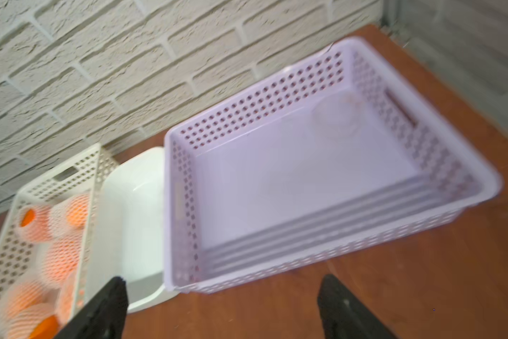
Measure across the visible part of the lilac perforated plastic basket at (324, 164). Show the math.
Real size ≈ 34.0 cm
Edges: (165, 199), (442, 117)
Size in pixels = √((442 - 165)² + (199 - 117)²) = 289 px
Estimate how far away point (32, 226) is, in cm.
49.9
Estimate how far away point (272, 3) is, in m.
0.426
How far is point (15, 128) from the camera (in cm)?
53.5
